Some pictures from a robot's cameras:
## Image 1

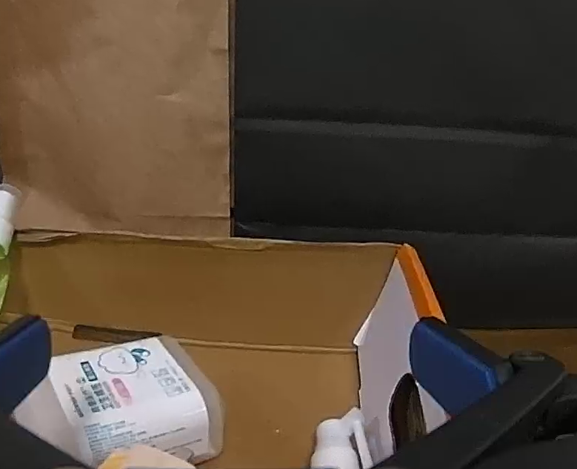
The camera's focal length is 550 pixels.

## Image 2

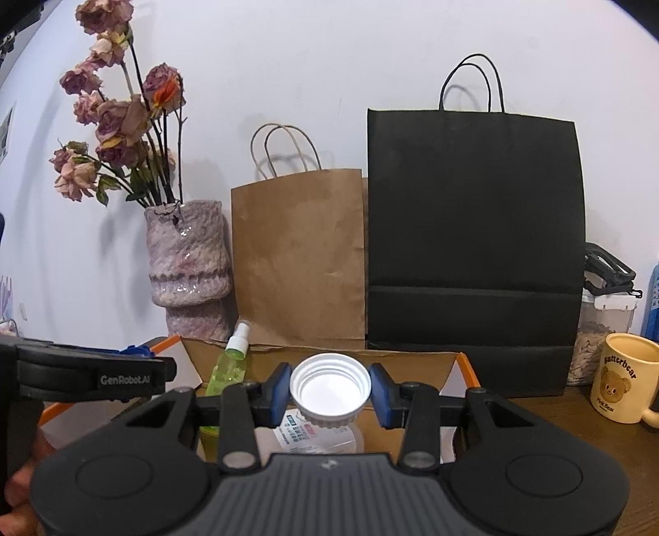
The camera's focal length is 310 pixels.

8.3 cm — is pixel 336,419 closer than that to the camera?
No.
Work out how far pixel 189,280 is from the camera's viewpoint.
Maybe 39.5 cm.
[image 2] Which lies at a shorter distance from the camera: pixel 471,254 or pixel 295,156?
Pretty sure it's pixel 471,254.
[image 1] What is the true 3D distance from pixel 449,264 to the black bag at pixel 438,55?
About 12.5 cm.
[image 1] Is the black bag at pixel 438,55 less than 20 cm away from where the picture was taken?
No.
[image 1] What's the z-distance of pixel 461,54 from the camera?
Roughly 28.9 cm from the viewpoint.
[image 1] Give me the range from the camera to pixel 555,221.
31.6 cm or so.
